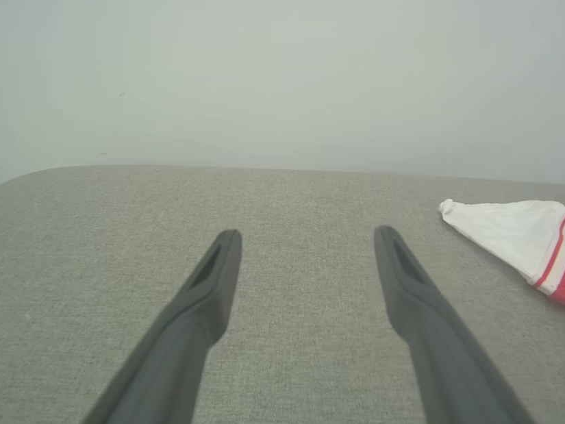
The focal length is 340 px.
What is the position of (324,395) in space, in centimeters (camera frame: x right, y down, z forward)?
(2.5, 10.8, 19.5)

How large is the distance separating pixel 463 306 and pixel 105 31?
0.62 metres

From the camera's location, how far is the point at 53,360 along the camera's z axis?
0.22 meters

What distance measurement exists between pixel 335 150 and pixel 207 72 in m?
0.26

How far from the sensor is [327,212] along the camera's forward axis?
1.163 ft

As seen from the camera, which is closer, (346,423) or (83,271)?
(346,423)

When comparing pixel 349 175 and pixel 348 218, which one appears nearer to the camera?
pixel 348 218

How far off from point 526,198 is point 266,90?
0.43m

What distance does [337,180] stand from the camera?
429 millimetres

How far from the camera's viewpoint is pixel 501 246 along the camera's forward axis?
0.971 feet

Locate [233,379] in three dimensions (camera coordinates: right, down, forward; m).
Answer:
(-0.030, 0.101, 0.206)

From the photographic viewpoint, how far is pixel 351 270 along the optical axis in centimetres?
27.7

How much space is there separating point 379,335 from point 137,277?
0.626 ft

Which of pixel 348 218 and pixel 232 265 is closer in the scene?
pixel 232 265

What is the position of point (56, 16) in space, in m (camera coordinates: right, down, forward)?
(-0.346, -0.301, 0.542)

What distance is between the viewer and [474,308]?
0.24 metres

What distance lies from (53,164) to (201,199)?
18.73 inches

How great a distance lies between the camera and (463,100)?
1.824 ft

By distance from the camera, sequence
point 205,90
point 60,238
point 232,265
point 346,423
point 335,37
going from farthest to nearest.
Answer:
point 205,90
point 335,37
point 60,238
point 346,423
point 232,265

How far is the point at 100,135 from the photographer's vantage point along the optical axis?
25.57 inches

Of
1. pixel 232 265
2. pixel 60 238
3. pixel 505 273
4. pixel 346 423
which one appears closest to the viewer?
pixel 232 265

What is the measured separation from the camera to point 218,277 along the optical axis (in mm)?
85

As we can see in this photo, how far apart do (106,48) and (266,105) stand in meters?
0.26
